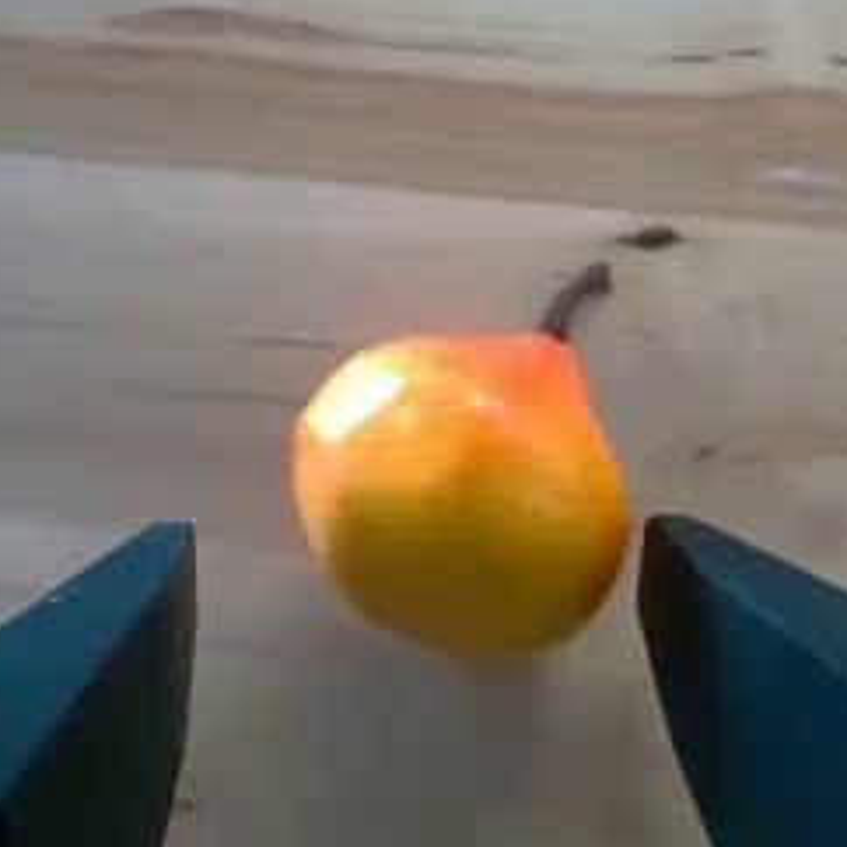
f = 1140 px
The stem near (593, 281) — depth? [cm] 12.5 cm
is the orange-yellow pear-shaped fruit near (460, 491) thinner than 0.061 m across yes
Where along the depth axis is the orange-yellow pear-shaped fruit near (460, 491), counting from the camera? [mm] 94 mm
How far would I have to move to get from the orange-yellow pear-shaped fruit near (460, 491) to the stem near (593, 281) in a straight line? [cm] 4.1 cm
